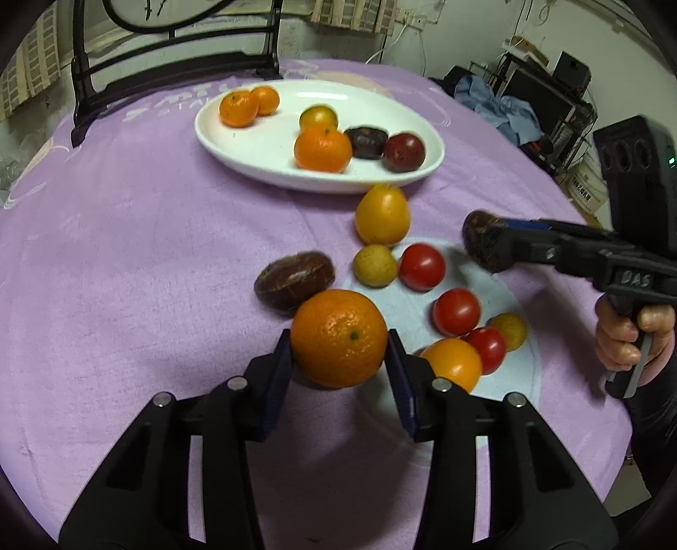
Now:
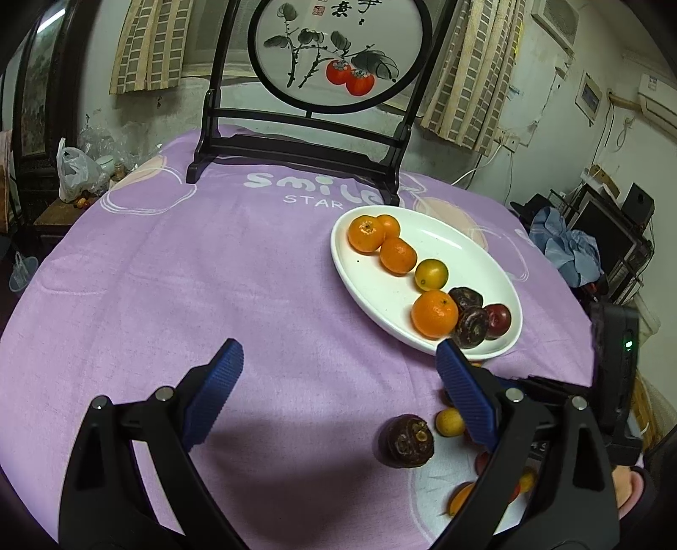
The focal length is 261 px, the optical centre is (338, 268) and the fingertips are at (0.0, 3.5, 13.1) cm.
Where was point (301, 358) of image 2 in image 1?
[172, 238]
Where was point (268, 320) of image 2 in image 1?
[141, 217]
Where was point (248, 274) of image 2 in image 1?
[122, 184]
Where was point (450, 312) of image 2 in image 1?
[336, 141]
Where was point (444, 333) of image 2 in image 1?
[339, 166]
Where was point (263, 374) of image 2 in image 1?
[135, 268]
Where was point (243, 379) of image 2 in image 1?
[116, 281]
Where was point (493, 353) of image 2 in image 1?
[405, 175]
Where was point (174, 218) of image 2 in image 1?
[60, 177]
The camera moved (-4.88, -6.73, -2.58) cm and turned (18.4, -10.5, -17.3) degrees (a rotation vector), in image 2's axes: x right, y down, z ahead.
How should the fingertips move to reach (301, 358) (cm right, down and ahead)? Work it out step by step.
In image 1: (172, 238)
Lens distortion: too large to triangulate
Estimated depth ≈ 19.4 cm
Right of the camera ≈ -2.9 cm
Down from the camera ≈ 7.0 cm
Offset = (right, down, depth) - fingertips = (-2.9, 7.0, 19.4) - (0.0, 3.5, 13.1) = (-2.9, 3.5, 6.3) cm
Would closing now pinch that exact spot? no
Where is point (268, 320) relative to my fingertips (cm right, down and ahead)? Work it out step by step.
In image 1: (141, 217)
Lens distortion: too large to triangulate
Estimated depth ≈ 21.0 cm
Right of the camera ≈ -5.9 cm
Down from the camera ≈ 4.4 cm
Offset = (right, down, depth) - fingertips = (-5.9, 4.4, 21.0) - (0.0, 3.5, 13.1) = (-5.9, 0.9, 7.9) cm
Would closing now pinch that exact spot? no
